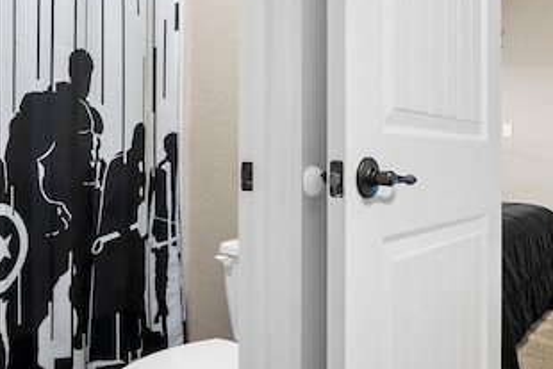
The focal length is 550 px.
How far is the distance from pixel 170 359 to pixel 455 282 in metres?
0.84

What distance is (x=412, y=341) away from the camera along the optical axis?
106cm

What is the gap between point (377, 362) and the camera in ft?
3.14

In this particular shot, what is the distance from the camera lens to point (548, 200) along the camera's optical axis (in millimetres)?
4827

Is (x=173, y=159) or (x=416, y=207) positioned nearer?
(x=416, y=207)

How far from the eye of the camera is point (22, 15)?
5.64ft

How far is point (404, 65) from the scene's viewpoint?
101 cm

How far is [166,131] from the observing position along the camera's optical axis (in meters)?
2.04

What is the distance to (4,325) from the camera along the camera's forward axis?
1718mm

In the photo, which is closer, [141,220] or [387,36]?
[387,36]

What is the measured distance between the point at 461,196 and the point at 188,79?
123cm

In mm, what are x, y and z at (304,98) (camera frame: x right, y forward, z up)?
(53, 1001, 159)

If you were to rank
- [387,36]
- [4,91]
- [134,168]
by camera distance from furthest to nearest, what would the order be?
1. [134,168]
2. [4,91]
3. [387,36]

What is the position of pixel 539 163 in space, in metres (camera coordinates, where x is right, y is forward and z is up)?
(2.42, 4.87, 0.20)

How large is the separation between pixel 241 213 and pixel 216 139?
3.33 feet

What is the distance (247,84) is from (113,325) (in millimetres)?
1285

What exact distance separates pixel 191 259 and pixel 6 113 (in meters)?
0.81

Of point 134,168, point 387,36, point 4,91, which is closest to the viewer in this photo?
point 387,36

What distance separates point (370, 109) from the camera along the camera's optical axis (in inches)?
36.1

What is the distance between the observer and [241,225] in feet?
3.41

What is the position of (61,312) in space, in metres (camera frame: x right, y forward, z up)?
(-0.69, 1.85, -0.41)

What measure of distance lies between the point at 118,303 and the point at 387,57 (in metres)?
1.43

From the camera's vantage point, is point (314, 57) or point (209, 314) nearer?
point (314, 57)
